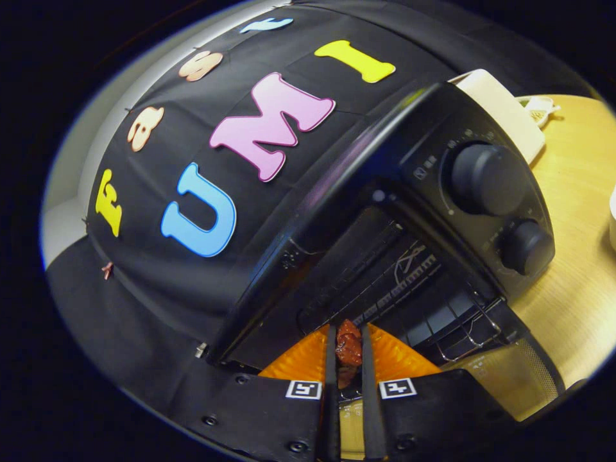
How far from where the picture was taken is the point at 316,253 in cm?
8.9

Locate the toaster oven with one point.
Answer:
[379,212]

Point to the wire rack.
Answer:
(468,330)

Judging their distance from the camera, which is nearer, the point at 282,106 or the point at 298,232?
the point at 298,232

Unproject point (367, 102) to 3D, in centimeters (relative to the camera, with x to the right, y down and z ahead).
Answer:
(16.7, -48.0, 53.6)

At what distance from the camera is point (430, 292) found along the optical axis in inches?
7.13

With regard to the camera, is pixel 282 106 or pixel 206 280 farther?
pixel 206 280

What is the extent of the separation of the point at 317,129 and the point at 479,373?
71.2cm

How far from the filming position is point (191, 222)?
68.9 centimetres

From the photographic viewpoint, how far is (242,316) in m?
0.115

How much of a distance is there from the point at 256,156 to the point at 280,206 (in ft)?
0.675

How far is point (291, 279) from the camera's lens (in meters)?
0.096

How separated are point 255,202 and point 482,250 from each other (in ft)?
2.136

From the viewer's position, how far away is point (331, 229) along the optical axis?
8.5 cm

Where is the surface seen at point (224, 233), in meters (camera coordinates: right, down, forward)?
(-0.293, 0.006, 0.692)

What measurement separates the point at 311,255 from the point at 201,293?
2.699ft

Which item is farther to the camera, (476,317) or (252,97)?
(252,97)

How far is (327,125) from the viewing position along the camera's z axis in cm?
57.8

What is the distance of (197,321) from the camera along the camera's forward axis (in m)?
0.746
